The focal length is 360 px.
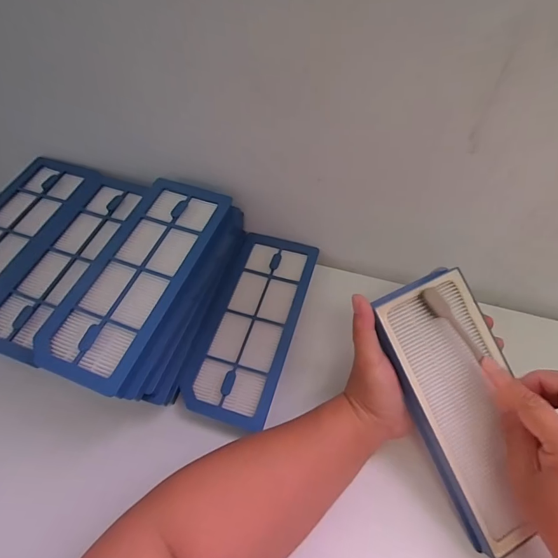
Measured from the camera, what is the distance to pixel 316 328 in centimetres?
38.7

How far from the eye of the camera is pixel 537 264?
34.1cm

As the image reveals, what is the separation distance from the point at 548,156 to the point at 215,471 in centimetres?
32.8

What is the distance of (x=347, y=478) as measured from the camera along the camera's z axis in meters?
0.279

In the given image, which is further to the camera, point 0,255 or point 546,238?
point 0,255

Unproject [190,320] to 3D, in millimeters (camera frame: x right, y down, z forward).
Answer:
(-81, 39, 336)

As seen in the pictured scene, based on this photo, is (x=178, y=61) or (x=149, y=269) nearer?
(x=149, y=269)

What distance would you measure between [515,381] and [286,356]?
19.3 cm

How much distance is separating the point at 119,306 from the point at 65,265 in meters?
0.092

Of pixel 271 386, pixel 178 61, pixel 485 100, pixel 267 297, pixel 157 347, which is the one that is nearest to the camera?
pixel 485 100

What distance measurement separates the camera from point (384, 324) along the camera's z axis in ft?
0.911

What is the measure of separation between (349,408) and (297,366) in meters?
0.092

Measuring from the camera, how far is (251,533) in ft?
0.803

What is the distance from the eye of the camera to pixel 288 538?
0.846ft

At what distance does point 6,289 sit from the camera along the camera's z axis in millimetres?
335

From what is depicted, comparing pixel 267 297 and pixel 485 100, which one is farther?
pixel 267 297

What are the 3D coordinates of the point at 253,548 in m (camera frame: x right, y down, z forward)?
(-0.017, 0.182, 0.245)

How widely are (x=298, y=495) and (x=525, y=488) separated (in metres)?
0.151

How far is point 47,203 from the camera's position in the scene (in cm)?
40.5

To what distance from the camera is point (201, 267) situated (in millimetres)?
334

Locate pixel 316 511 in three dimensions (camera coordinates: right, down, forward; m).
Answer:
(0.027, 0.172, 0.268)

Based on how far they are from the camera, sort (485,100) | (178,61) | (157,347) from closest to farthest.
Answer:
(485,100), (157,347), (178,61)

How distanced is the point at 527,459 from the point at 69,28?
3.054 feet
